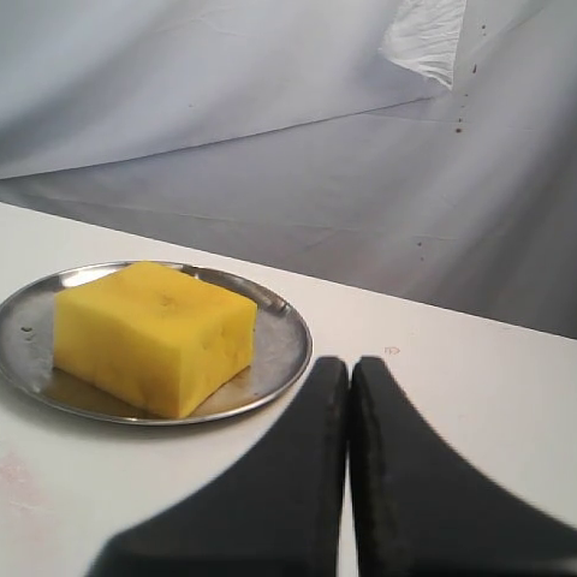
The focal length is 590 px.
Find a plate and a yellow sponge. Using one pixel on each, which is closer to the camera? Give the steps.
Plate: pixel (21, 329), depth ≈ 49.0 cm
Yellow sponge: pixel (156, 335), depth ≈ 41.1 cm
Compare the depths: 41.1 < 49.0
Closer: yellow sponge
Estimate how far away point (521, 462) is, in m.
0.484
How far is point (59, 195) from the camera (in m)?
1.297
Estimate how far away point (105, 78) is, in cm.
117.4
